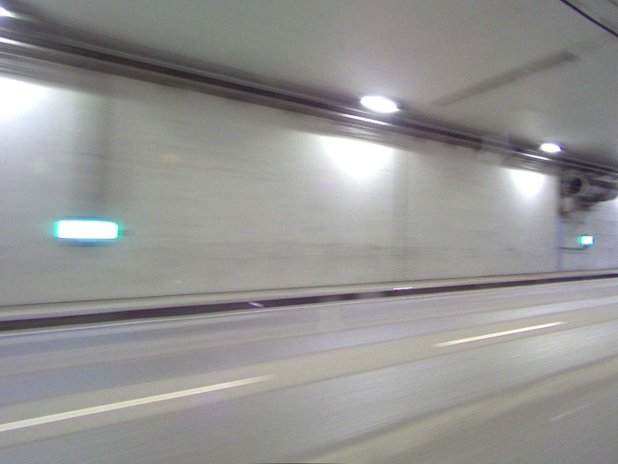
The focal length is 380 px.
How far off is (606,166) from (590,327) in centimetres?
1641

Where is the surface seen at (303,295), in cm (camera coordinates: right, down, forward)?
(-12, 136, 842)

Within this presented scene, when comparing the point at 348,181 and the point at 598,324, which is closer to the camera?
the point at 598,324

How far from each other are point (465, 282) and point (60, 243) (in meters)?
10.3

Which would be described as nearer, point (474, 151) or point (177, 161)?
point (177, 161)

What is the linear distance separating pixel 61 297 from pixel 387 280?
7.46 meters

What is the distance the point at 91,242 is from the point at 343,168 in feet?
21.0

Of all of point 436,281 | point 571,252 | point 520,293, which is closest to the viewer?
point 520,293

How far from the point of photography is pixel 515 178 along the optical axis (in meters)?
14.9

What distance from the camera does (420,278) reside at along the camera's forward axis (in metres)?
11.0

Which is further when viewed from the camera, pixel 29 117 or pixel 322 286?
pixel 322 286

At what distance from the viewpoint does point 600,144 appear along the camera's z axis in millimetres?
15648

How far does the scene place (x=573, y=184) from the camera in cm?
1712

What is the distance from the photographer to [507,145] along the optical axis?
1472cm

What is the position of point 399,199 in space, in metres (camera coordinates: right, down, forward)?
(2.78, -0.96, 11.72)

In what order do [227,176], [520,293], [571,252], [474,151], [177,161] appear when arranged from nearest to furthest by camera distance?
[177,161] < [227,176] < [520,293] < [474,151] < [571,252]

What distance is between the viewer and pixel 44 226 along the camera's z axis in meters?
6.96

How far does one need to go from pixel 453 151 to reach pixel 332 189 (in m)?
5.23

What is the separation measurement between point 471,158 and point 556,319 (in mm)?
7876

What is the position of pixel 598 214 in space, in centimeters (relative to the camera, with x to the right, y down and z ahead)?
(1387, -81, 1854)

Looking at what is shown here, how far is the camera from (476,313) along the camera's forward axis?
7.11 m

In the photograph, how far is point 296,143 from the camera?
384 inches

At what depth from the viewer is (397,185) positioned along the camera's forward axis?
38.0 feet
